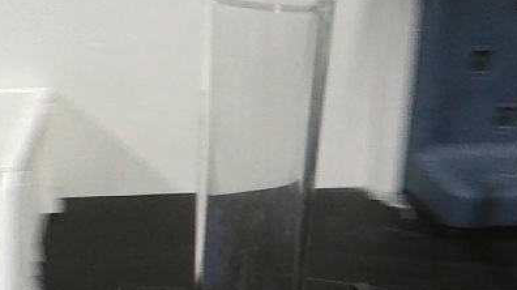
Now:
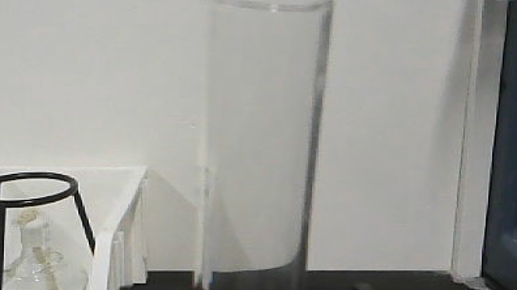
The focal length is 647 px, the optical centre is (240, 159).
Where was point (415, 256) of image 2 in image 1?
[334, 175]
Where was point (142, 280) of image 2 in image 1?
[59, 209]
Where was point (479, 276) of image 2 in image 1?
[395, 192]
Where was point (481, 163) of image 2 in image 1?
[399, 81]
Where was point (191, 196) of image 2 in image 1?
[102, 121]
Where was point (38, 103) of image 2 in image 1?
out of view
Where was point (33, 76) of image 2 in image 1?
out of view
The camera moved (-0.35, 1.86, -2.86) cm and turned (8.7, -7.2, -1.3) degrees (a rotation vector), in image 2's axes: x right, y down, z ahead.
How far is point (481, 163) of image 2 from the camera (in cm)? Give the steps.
In image 1: (399, 81)
Lens distortion: small
Without the rotation = (399, 81) rotated by (-8.7, 7.2, 1.3) degrees = (488, 183)
Shift in y = 183 − 163 = 20 px
Pixels from centre = 183 − 159 = 24 px
Depth = (focal length × move down − pixels from centre × move ahead) / shift = (647 × 1.86 − 24 × (-2.86)) / 20 = (1203.42 − (-68.64)) / 20 = 1272.06 / 20 = 63.6 cm
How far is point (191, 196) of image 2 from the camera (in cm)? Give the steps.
In image 1: (102, 121)
Lens distortion: small
Without the rotation = (102, 121) rotated by (-8.7, 7.2, 1.3) degrees = (185, 217)
Shift in y = 217 − 196 = 21 px
Pixels from centre = 217 − 159 = 58 px
Depth = (focal length × move down − pixels from centre × move ahead) / shift = (647 × 1.86 − 58 × (-2.86)) / 21 = (1203.42 − (-165.88)) / 21 = 1369.3 / 21 = 65.2 cm
